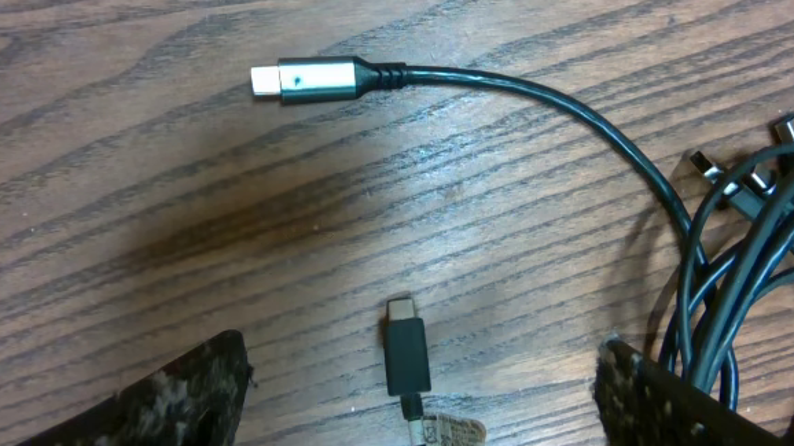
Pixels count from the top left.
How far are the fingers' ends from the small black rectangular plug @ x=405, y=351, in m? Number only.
0.037
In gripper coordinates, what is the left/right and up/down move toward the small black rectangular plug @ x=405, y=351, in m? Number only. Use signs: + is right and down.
-0.006, 0.025
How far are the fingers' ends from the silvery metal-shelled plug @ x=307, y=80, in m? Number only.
0.079
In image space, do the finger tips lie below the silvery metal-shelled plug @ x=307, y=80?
yes
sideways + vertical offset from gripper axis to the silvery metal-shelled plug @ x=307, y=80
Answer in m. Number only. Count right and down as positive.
-0.032, -0.049
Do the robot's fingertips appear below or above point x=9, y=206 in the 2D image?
below
